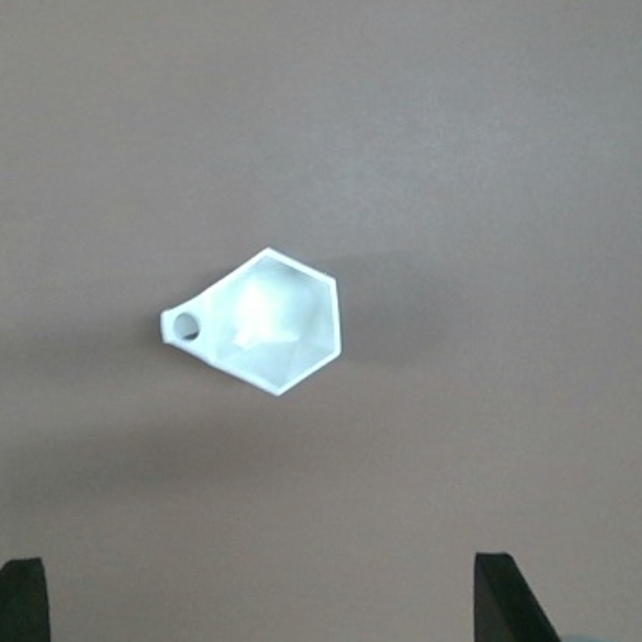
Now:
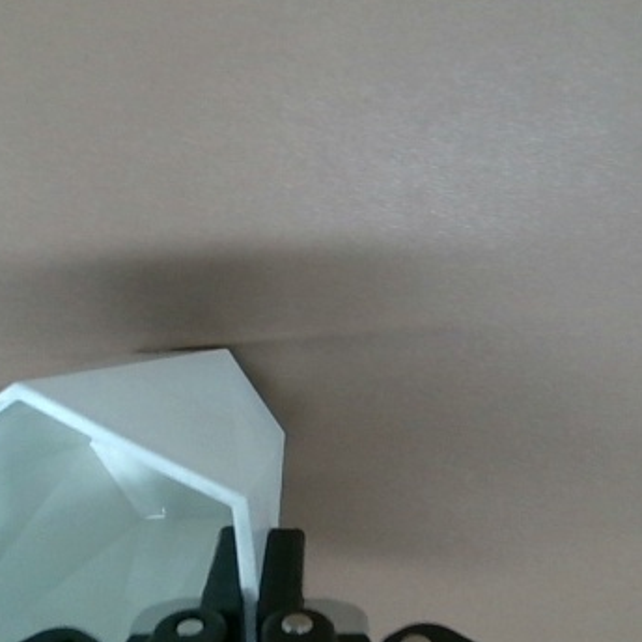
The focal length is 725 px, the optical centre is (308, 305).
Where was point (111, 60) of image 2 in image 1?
[225, 114]
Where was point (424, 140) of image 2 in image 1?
[363, 147]
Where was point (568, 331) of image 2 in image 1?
[428, 228]
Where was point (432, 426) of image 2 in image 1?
[371, 273]
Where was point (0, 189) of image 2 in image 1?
[174, 172]
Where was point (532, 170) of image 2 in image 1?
[410, 159]
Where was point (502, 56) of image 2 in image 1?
[395, 111]
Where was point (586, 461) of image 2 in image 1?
[439, 286]
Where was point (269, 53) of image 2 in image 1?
[296, 110]
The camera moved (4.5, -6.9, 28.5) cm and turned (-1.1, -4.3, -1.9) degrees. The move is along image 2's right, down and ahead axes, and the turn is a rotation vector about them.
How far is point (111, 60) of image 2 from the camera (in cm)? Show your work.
In image 1: (225, 114)
Lens distortion: small
With the camera's turn undone = (225, 114) rotated by (1.1, 4.3, 1.9) degrees = (286, 98)
Shift in x = 286 - 111 = 175 px
Pixels from centre = 286 - 308 = -22 px
Depth = (focal length * move right - pixels from centre * move ahead) / shift = (725 * 4.5 - (-22) * 28.5) / 175 = (3262.5 - (-627)) / 175 = 3889.5 / 175 = 22.2 cm
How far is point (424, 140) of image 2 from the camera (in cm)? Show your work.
In image 1: (363, 147)
Lens distortion: small
With the camera's turn undone = (363, 147) rotated by (1.1, 4.3, 1.9) degrees = (424, 134)
Shift in y = 134 - 140 = -6 px, too small to triangulate
Depth by eye ≈ 21.9 cm
